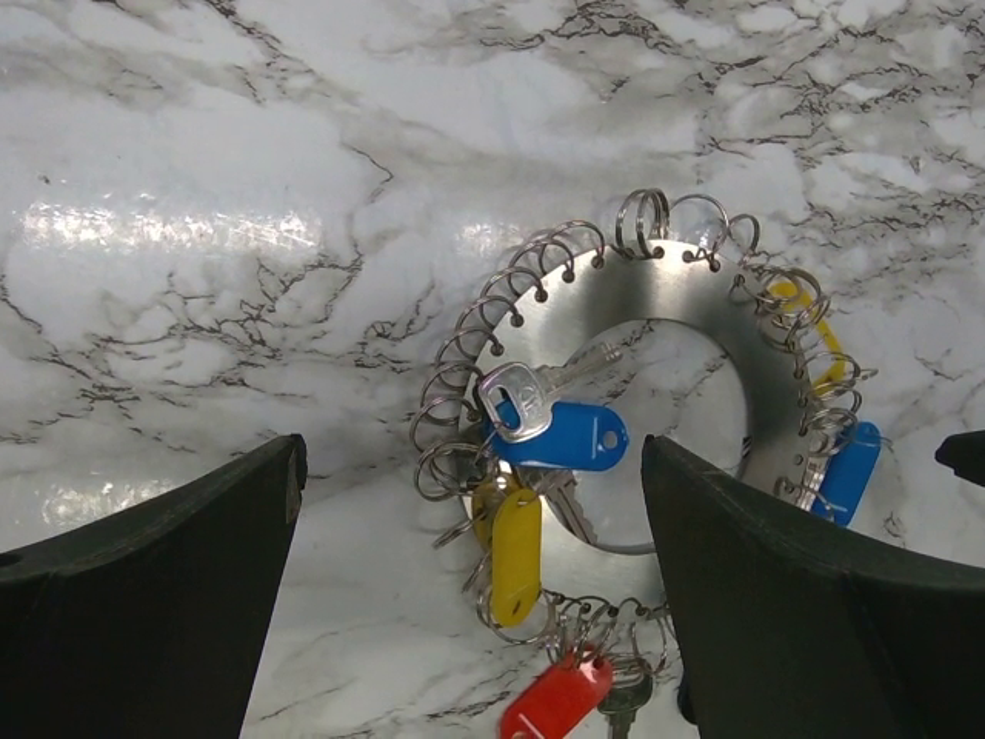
1. you're the gripper. is the blue key at x=587, y=438 less than 16 centimeters from your fingertips?
yep
2. How far back from the lens is the red tag at x=565, y=693, in centimetres? Leave out the unit.
21.9
3. Tell the distance of the fingers tips to the yellow tag at x=514, y=593. (Unit: centimetres) Leave out the unit.
7.3
4. Is the red tag at x=565, y=693 right of the gripper or left of it?
right
